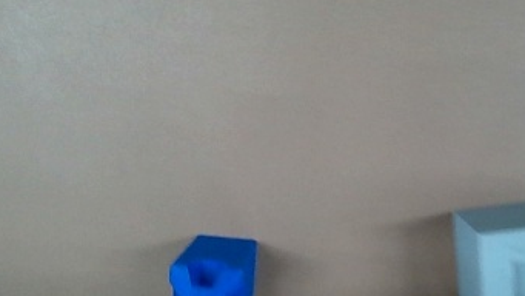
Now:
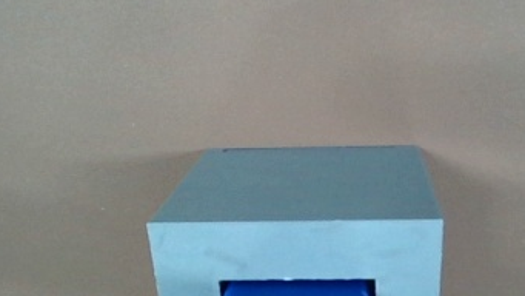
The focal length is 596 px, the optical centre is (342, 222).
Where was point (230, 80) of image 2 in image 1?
[465, 191]
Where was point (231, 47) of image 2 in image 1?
[466, 173]
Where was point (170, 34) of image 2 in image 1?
[433, 169]
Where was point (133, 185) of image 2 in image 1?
[408, 255]
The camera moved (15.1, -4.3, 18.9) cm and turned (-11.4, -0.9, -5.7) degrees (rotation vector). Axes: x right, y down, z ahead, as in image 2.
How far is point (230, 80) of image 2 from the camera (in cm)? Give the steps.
Match in image 1: (465, 191)
Lens distortion: small
With the camera's turn undone = (465, 191) rotated by (11.4, 0.9, 5.7) degrees = (487, 83)
Disparity in x = 487 - 230 = 257 px
Pixels from centre = 487 - 342 = 145 px
Depth = (focal length * move right - pixels from centre * move ahead) / disparity = (596 * 15.1 - 145 * 18.9) / 257 = (8999.6 - 2740.5) / 257 = 6259.1 / 257 = 24.4 cm
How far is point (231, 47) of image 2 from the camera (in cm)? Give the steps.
Match in image 1: (466, 173)
Lens distortion: small
With the camera's turn undone = (466, 173) rotated by (11.4, 0.9, 5.7) degrees = (491, 64)
Disparity in x = 491 - 231 = 260 px
Pixels from centre = 491 - 342 = 149 px
Depth = (focal length * move right - pixels from centre * move ahead) / disparity = (596 * 15.1 - 149 * 18.9) / 260 = (8999.6 - 2816.1) / 260 = 6183.5 / 260 = 23.8 cm
